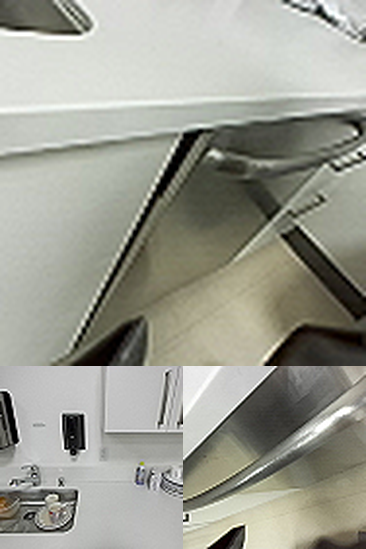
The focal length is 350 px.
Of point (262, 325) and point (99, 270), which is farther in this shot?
point (262, 325)

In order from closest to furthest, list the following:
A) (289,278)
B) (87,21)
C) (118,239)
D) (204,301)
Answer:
(87,21), (118,239), (204,301), (289,278)

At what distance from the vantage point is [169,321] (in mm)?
1156

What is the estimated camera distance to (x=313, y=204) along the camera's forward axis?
4.380 ft

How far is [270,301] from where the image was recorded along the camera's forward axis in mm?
1388

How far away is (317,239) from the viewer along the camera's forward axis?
156.0 centimetres

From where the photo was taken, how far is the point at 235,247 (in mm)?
1137

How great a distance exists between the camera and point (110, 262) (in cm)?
62.4

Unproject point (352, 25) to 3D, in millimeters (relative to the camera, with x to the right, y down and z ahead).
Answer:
(523, -488, 1070)

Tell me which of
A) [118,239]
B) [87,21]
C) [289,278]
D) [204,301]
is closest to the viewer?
[87,21]

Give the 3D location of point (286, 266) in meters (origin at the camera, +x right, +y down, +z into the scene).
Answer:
(0.462, 0.375, 1.565)

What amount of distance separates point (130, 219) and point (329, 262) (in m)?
1.28

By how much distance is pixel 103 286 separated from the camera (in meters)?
0.69

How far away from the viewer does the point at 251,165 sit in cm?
47.5

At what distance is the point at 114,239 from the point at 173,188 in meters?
0.14

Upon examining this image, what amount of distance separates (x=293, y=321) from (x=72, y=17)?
133.9 centimetres

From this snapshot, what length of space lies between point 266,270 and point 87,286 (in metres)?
1.02

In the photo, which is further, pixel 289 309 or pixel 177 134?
pixel 289 309

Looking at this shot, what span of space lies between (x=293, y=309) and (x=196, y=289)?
0.44 meters

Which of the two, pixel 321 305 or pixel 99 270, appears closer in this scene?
pixel 99 270

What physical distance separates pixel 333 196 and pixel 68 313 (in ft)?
3.85

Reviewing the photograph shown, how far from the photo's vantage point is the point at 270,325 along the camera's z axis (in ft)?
4.29

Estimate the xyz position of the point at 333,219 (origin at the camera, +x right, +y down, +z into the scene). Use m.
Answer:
(0.643, 0.159, 1.492)
